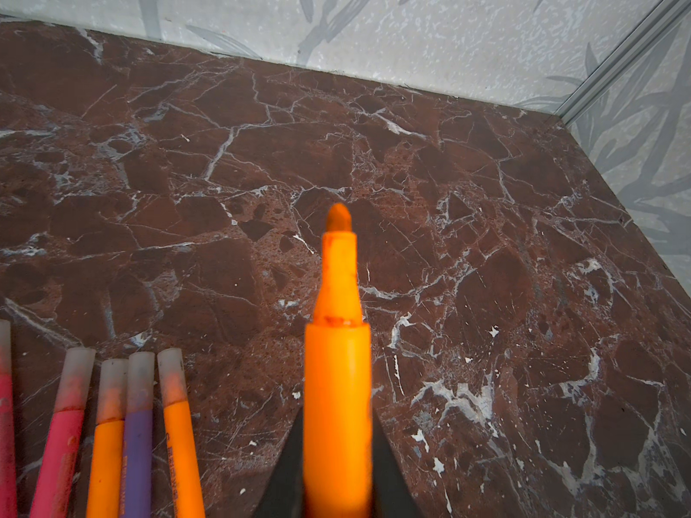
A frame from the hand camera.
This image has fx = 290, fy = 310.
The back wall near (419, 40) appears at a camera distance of 47.8 cm.
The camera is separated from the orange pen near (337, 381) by 5.9 cm.
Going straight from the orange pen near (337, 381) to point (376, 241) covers 26.9 cm.
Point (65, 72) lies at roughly 30.1 cm from the camera.
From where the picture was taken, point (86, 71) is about 30.9 cm away.
